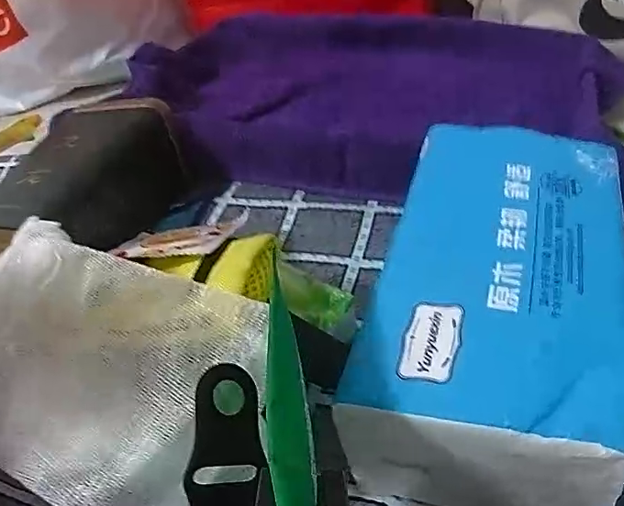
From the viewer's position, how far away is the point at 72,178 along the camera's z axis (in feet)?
0.886

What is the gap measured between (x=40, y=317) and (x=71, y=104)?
41.5 cm

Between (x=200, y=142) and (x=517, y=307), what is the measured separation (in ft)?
0.754

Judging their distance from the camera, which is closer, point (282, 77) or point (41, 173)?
point (41, 173)

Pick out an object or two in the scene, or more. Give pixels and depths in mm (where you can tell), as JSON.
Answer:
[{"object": "flat green packet", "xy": [295, 415]}, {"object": "blue tissue pack", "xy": [510, 314], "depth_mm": 159}, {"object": "purple towel", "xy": [382, 94], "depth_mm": 398}, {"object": "white gauze cloth", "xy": [106, 397], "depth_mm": 166}]

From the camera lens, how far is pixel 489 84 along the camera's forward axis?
1.295ft

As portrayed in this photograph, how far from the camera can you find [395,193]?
0.299 meters

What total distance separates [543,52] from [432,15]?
126 mm

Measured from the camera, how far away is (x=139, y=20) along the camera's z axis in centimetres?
50.6

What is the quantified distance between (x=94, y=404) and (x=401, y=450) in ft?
0.316

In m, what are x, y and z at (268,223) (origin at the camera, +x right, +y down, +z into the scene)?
(-0.024, -0.016, 0.308)

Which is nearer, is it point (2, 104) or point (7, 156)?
point (7, 156)

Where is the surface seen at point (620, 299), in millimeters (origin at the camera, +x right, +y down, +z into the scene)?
(96, 11, 158)

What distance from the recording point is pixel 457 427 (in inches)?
5.49

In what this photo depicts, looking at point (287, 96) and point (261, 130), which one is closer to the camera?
point (261, 130)

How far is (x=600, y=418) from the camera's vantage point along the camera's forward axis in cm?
13.2

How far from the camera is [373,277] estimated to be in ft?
0.874

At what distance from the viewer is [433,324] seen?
163mm
